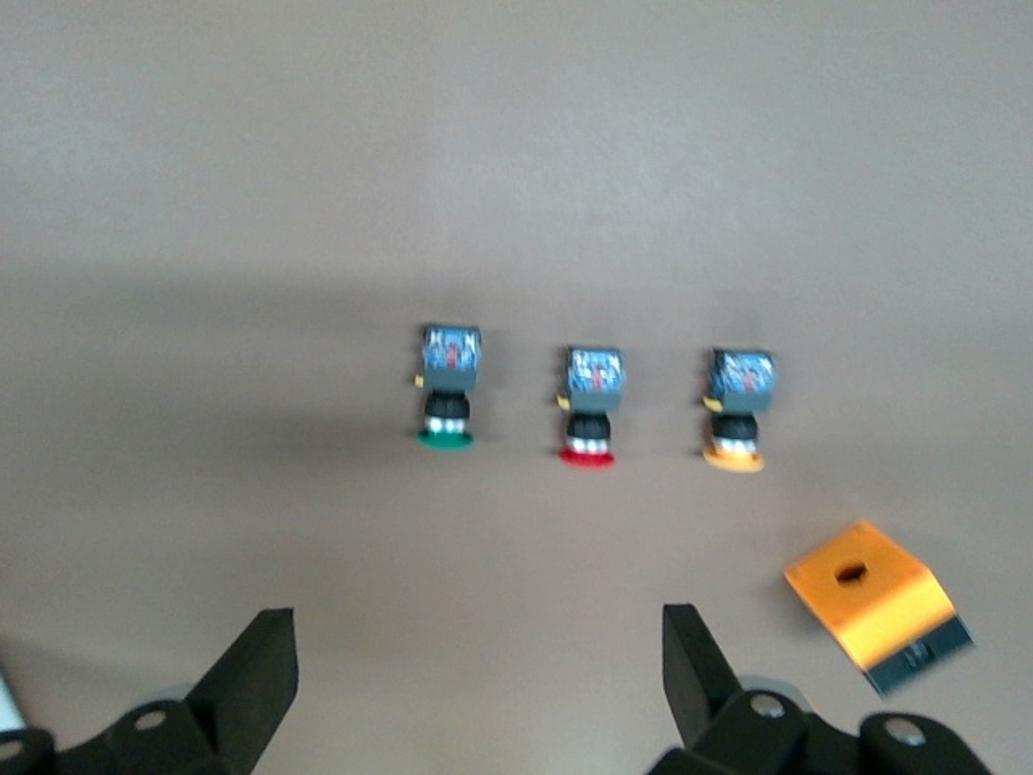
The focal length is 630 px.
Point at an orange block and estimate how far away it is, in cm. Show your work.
Location: (877, 601)
Endpoints: (834, 635), (930, 570)
Size in the image = √((930 - 834)² + (635 - 570)²) = 116 px
Real size ≈ 7.2 cm
Depth = focal length · real size / size in the image = 630 · 7.2 / 116 = 39.1 cm
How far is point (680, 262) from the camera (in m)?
0.403
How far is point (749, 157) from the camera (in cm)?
38.9
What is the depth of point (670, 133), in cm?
38.3
